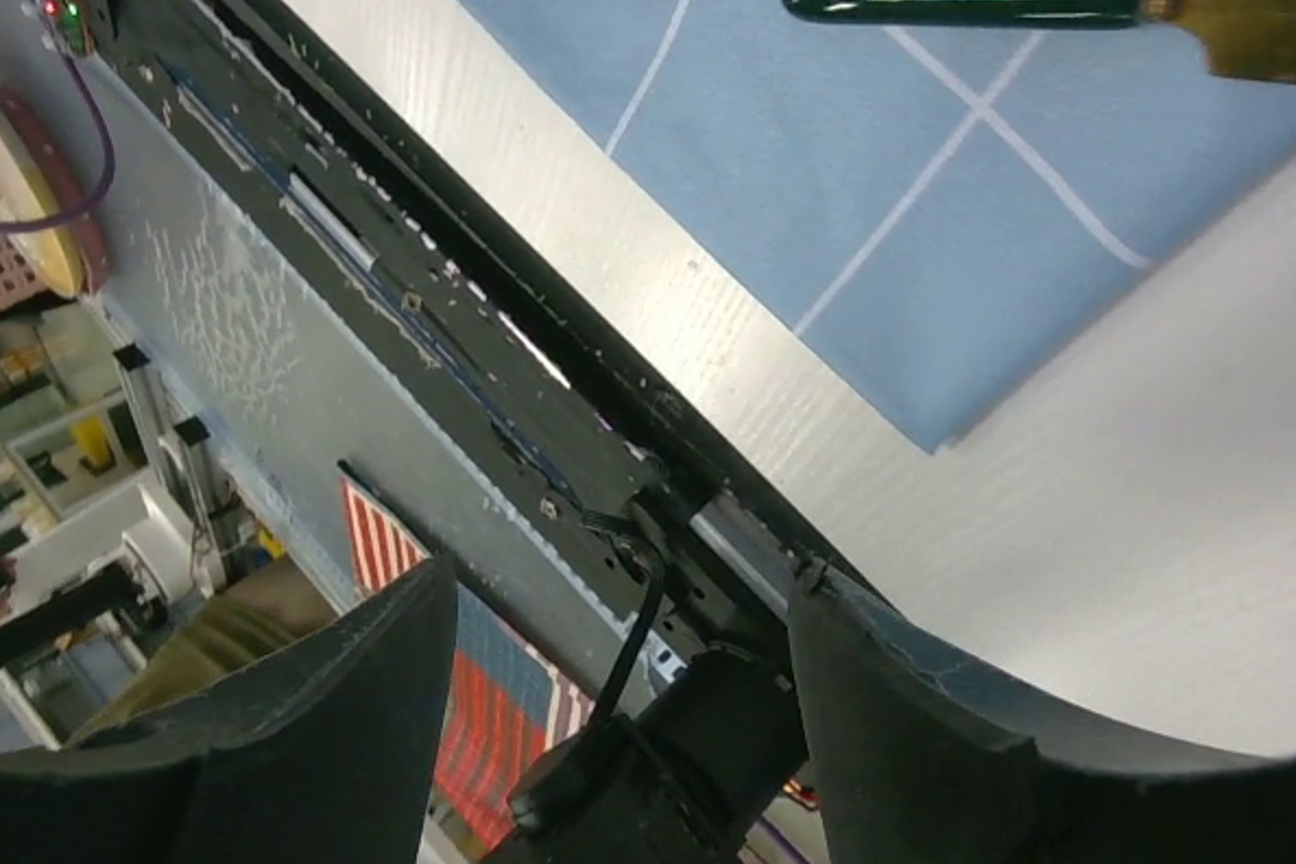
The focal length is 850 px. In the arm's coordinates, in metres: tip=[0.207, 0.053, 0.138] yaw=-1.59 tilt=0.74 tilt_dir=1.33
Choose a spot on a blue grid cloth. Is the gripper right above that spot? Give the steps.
Blue grid cloth: at (939, 197)
Where the gripper would land: (943, 296)
Error right in the picture ≈ -0.007 m
Error up in the picture ≈ 0.023 m
Picture right, in the arm's axes = (cos(yaw), sin(yaw)) = (cos(-1.59), sin(-1.59)) = (-0.019, -1.000)
Picture up, in the arm's axes = (-sin(yaw), cos(yaw)) = (1.000, -0.019)
Move = error right × picture right + error up × picture up = -0.007 × (-0.019, -1.000) + 0.023 × (1.000, -0.019) = (0.023, 0.007) m
New position = tip + move = (0.207, 0.053) + (0.023, 0.007) = (0.230, 0.060) m
Distance to move = √(0.023² + 0.007²) = 0.024 m
Lined up (within 0.02 m)? 0.024 ≥ 0.02, so no
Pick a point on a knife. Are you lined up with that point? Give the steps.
Knife: at (1264, 27)
Where the gripper would land: (943, 296)
Error right in the picture ≈ 0.043 m
Error up in the picture ≈ 0.072 m
Picture right, in the arm's axes = (cos(yaw), sin(yaw)) = (cos(-1.59), sin(-1.59)) = (-0.019, -1.000)
Picture up, in the arm's axes = (-sin(yaw), cos(yaw)) = (1.000, -0.019)
Move = error right × picture right + error up × picture up = 0.043 × (-0.019, -1.000) + 0.072 × (1.000, -0.019) = (0.071, -0.044) m
New position = tip + move = (0.207, 0.053) + (0.071, -0.044) = (0.278, 0.009) m
Distance to move = √(0.071² + (-0.044)²) = 0.084 m
Lined up (within 0.02 m)? 0.084 ≥ 0.02, so no
